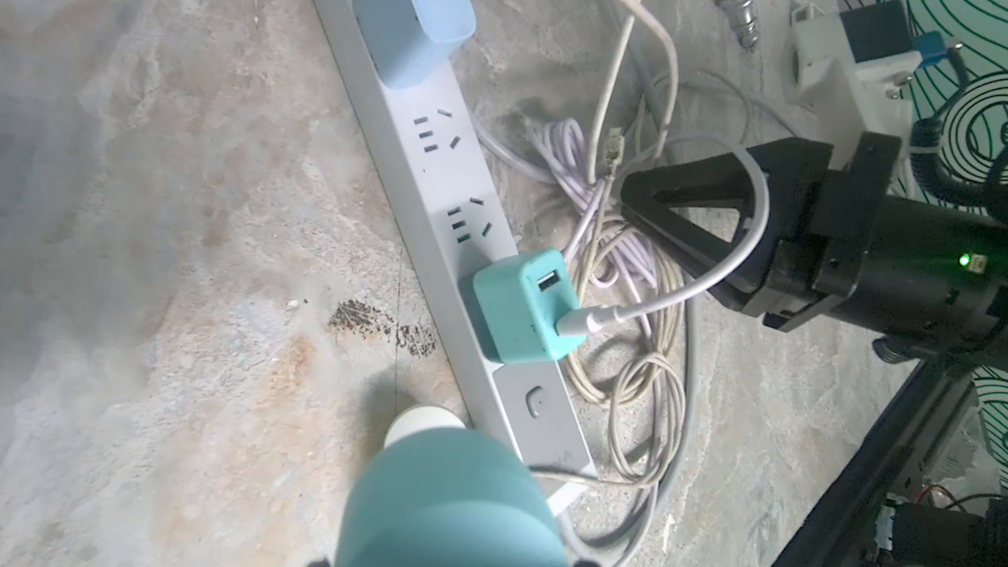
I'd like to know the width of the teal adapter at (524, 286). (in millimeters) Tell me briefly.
roughly 41 millimetres

